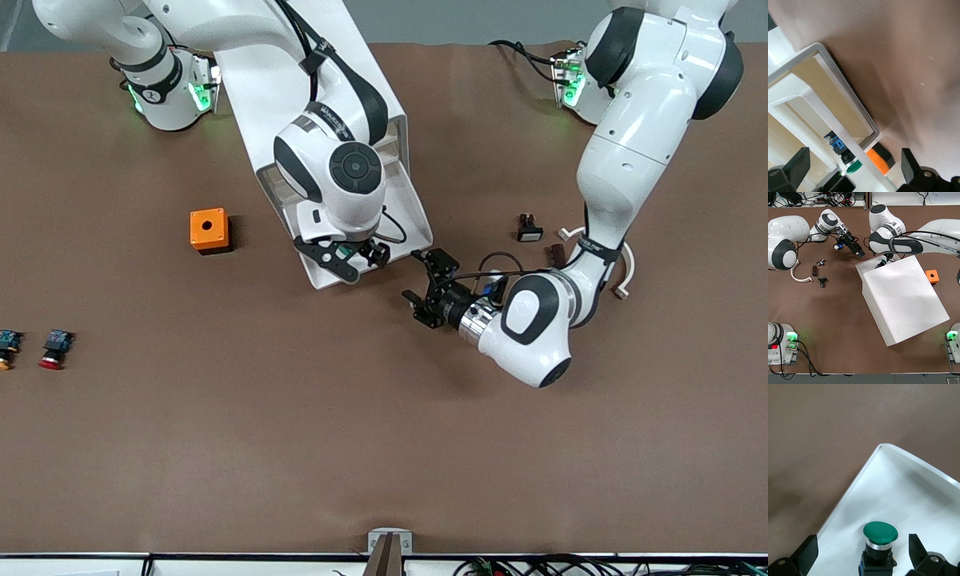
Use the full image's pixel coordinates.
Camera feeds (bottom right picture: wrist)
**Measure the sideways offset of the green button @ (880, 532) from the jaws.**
Right: 1.9 cm.

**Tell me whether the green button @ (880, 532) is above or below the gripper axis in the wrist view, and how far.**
Up: 0.6 cm.

